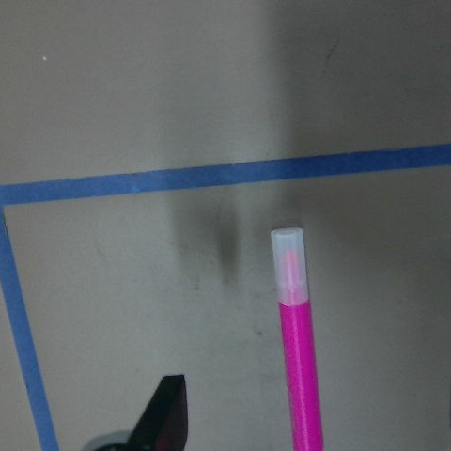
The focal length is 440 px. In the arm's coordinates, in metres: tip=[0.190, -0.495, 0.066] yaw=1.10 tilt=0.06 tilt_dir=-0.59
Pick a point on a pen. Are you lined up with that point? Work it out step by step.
Pen: pixel (298, 376)
Where the gripper would land: (309, 322)
Offset right in the image ≈ -0.006 m
Offset up in the image ≈ -0.029 m
Image right, in the arm's axes = (cos(yaw), sin(yaw)) = (cos(1.10), sin(1.10)) = (0.454, 0.891)
Image up, in the arm's axes = (-sin(yaw), cos(yaw)) = (-0.891, 0.454)
Move = offset right × image right + offset up × image up = -0.006 × (0.454, 0.891) + (-0.029) × (-0.891, 0.454) = (0.023, -0.019) m
Goal = tip + move = (0.190, -0.495) + (0.023, -0.019) = (0.213, -0.514) m
Length of the move = √(0.023² + (-0.019)²) = 0.030 m
Lined up (within 0.02 m)? 0.030 ≥ 0.02, so no
